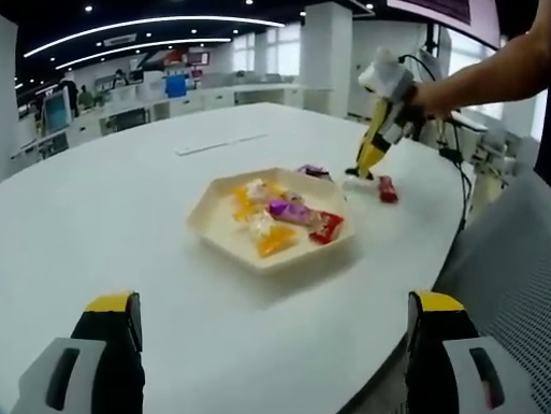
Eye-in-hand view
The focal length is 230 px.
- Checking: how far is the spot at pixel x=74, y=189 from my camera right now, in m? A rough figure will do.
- 0.39 m
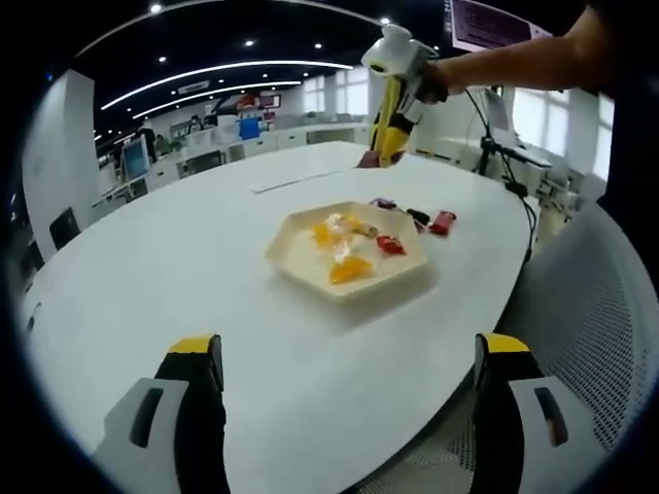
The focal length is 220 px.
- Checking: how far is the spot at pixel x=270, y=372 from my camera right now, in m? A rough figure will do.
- 0.17 m
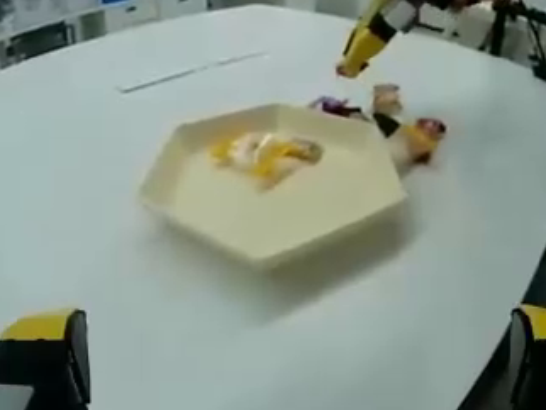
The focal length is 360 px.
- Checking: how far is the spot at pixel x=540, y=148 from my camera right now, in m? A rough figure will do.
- 0.36 m
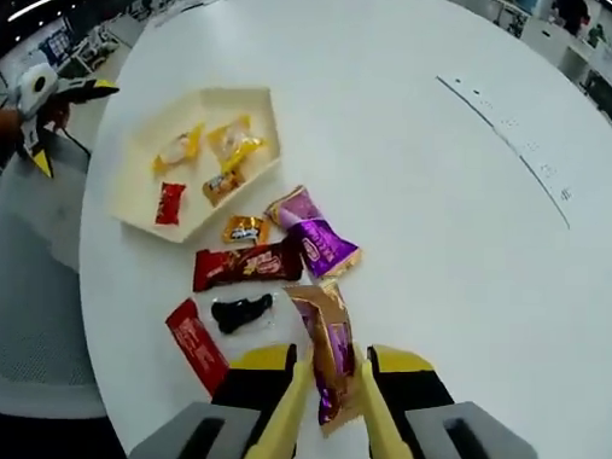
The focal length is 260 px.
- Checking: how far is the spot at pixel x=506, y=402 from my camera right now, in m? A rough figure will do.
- 0.13 m
